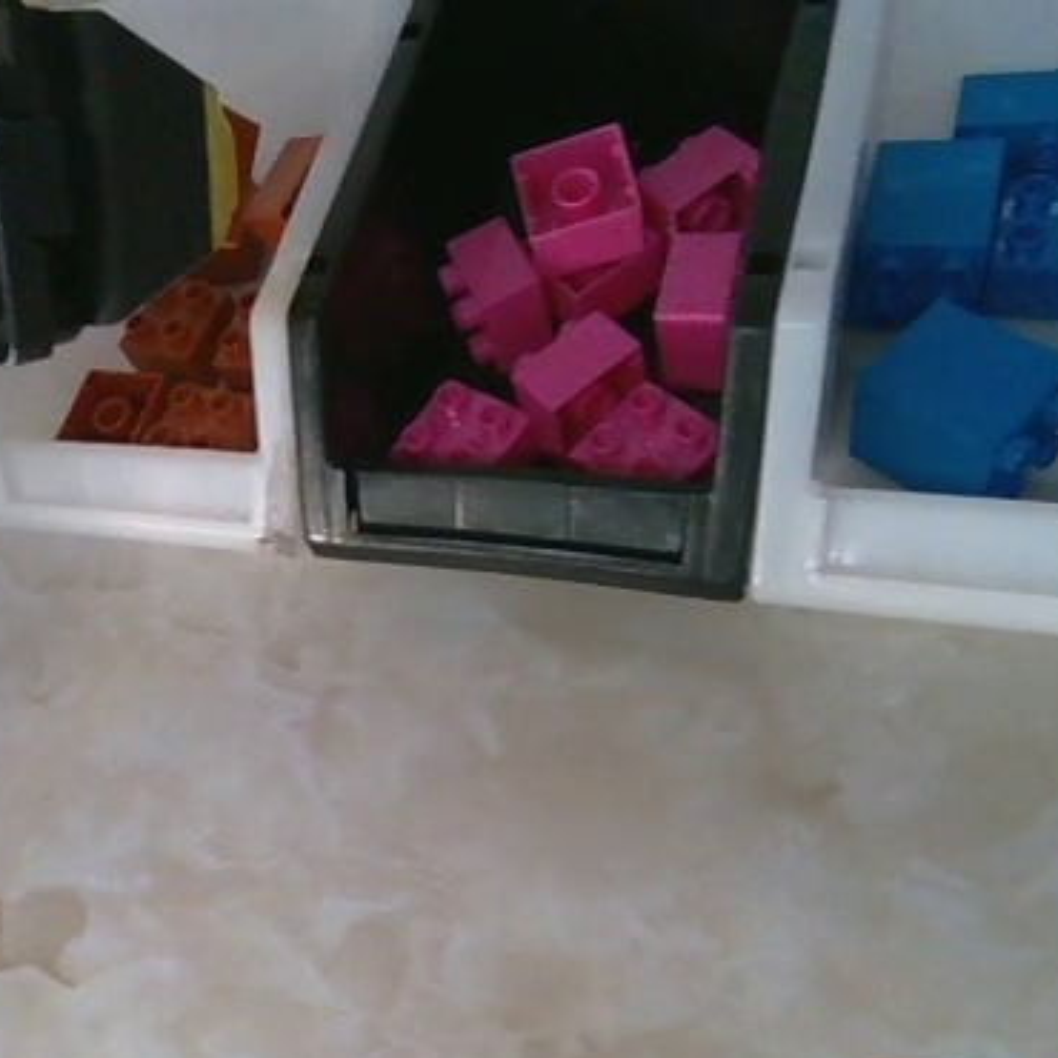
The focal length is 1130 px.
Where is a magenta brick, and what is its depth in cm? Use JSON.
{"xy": [650, 436], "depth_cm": 30.7}
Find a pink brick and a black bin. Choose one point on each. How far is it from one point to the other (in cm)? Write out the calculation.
Pink brick: at (576, 184), depth ~ 32.6 cm
Black bin: at (493, 78), depth ~ 35.3 cm
Offset in the image plane ~ 5.1 cm
Depth offset = 35.3 - 32.6 = 2.7 cm
Straight-line distance = sqrt(offset in the image plane**2 + depth offset**2) = sqrt(5.1**2 + 2.7**2) = 5.8 cm
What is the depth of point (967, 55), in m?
0.306
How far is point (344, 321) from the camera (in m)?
0.300
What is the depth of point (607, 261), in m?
0.335
